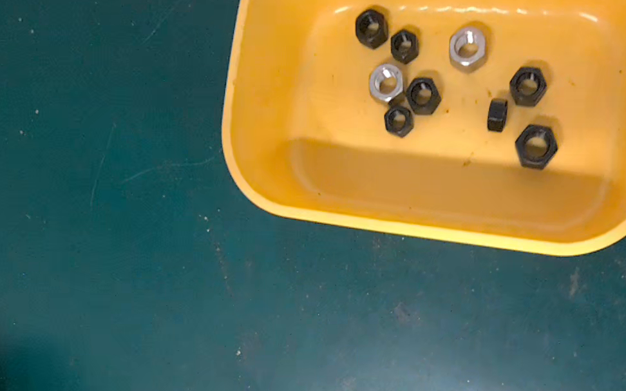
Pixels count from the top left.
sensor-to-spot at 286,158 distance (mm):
323
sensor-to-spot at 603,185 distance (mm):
239
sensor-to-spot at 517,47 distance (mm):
278
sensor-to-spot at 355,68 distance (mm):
326
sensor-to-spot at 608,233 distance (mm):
181
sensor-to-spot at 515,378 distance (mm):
247
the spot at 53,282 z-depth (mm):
411
